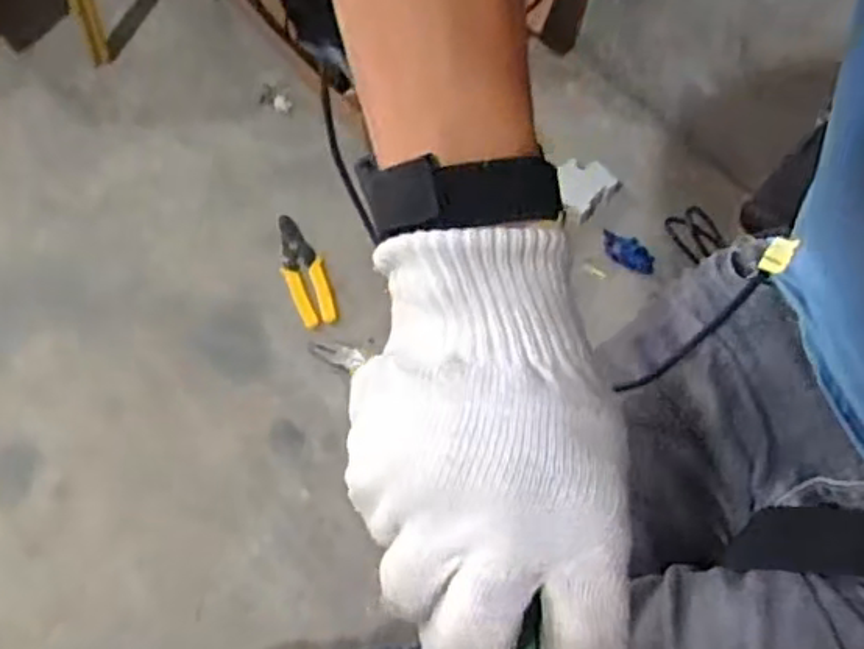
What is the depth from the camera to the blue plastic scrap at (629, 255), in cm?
111.9
